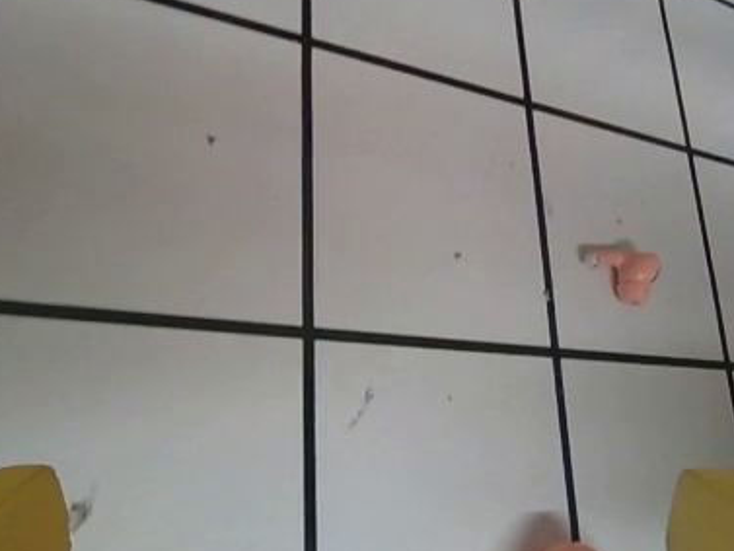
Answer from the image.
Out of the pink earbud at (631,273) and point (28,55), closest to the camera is point (28,55).
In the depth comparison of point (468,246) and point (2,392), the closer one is point (2,392).
